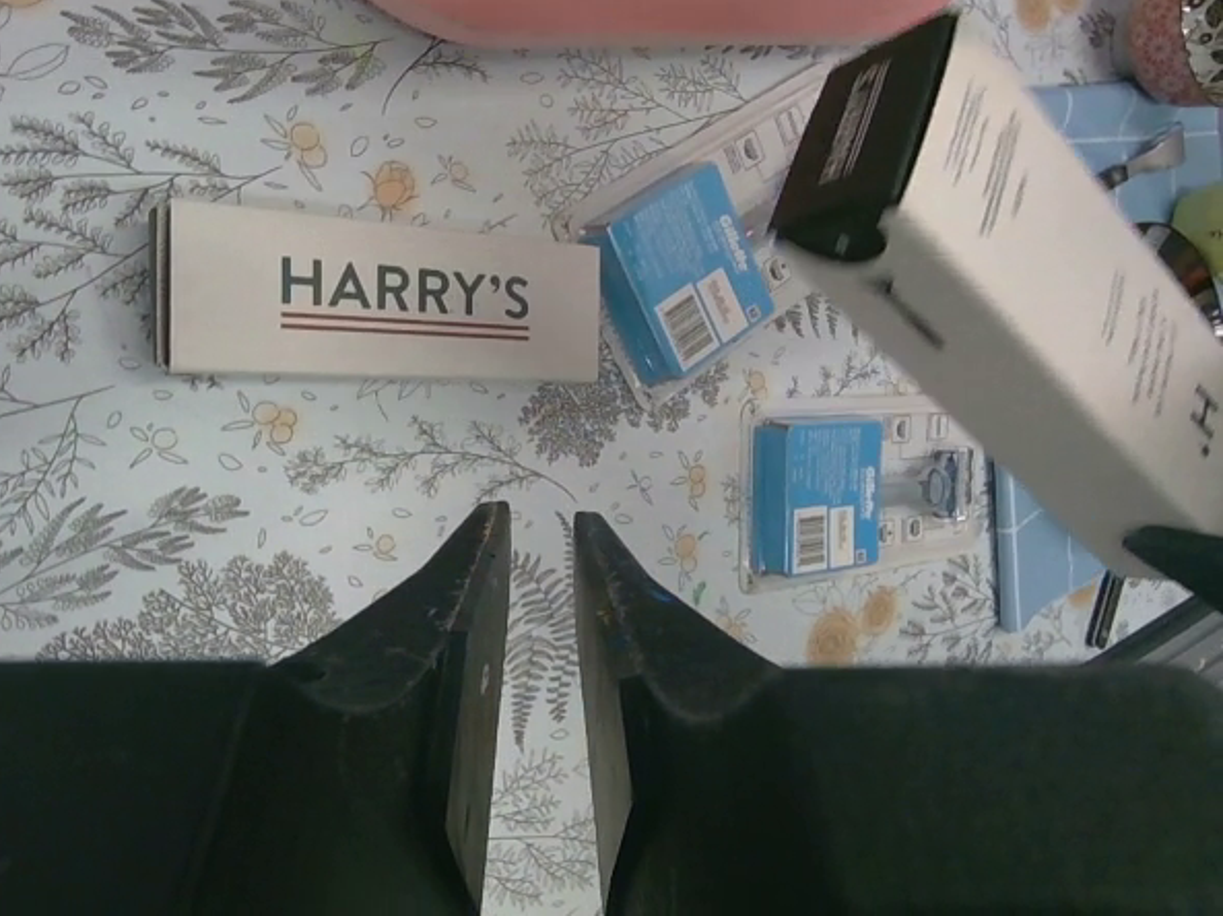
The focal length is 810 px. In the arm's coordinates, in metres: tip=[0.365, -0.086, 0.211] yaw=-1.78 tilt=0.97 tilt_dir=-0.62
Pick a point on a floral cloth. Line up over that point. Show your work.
Floral cloth: at (106, 508)
Where the gripper would land: (301, 465)
Error right in the image ≈ -0.069 m
Error up in the image ≈ -0.014 m
Image right, in the arm's axes = (cos(yaw), sin(yaw)) = (cos(-1.78), sin(-1.78)) = (-0.208, -0.978)
Image up, in the arm's axes = (-sin(yaw), cos(yaw)) = (0.978, -0.208)
Move = error right × image right + error up × image up = -0.069 × (-0.208, -0.978) + (-0.014) × (0.978, -0.208) = (0.001, 0.070) m
Target = tip + move = (0.365, -0.086) + (0.001, 0.070) = (0.366, -0.016) m
Length of the move = √(0.001² + 0.070²) = 0.070 m
Lined up already (within 0.02 m)? 0.070 ≥ 0.02, so no
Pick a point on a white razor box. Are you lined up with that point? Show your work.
White razor box: at (262, 291)
Where the gripper would land: (301, 465)
Error right in the image ≈ -0.021 m
Error up in the image ≈ 0.061 m
Image right, in the arm's axes = (cos(yaw), sin(yaw)) = (cos(-1.78), sin(-1.78)) = (-0.208, -0.978)
Image up, in the arm's axes = (-sin(yaw), cos(yaw)) = (0.978, -0.208)
Move = error right × image right + error up × image up = -0.021 × (-0.208, -0.978) + 0.061 × (0.978, -0.208) = (0.064, 0.008) m
Target = tip + move = (0.365, -0.086) + (0.064, 0.008) = (0.429, -0.078) m
Length of the move = √(0.064² + 0.008²) = 0.064 m
Lined up (within 0.02 m)? 0.064 ≥ 0.02, so no
